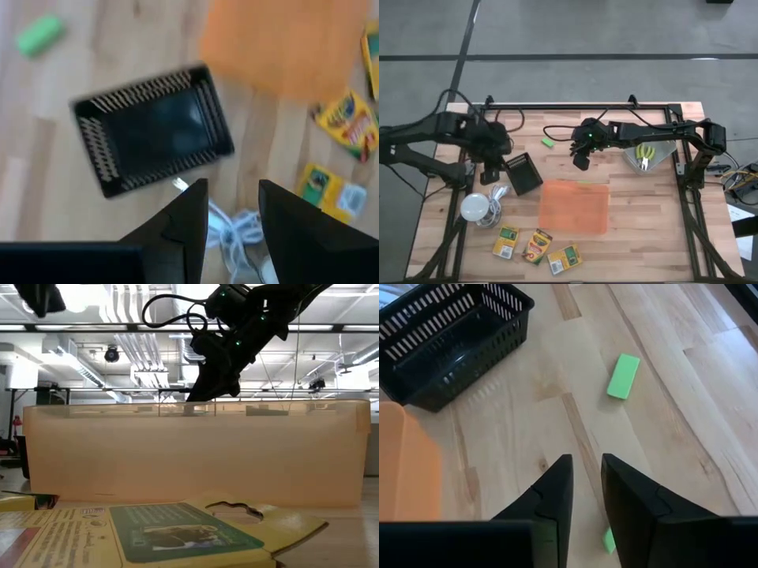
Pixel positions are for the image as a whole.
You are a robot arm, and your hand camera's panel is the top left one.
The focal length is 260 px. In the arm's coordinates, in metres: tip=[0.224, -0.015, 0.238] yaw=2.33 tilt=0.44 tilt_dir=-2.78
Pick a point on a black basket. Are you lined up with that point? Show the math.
Black basket: pixel (153, 130)
Where the gripper would land: (188, 169)
Offset right in the image ≈ -0.044 m
Offset up in the image ≈ 0.050 m
Image right, in the arm's axes = (cos(yaw), sin(yaw)) = (cos(2.33), sin(2.33)) = (-0.688, 0.725)
Image up, in the arm's axes = (-sin(yaw), cos(yaw)) = (-0.725, -0.688)
Move = offset right × image right + offset up × image up = -0.044 × (-0.688, 0.725) + 0.050 × (-0.725, -0.688) = (-0.006, -0.066) m
New position = tip + move = (0.224, -0.015) + (-0.006, -0.066) = (0.218, -0.081) m
Distance to move = √((-0.006)² + (-0.066)²) = 0.066 m
Lined up (within 0.02 m)? 0.066 ≥ 0.02, so no
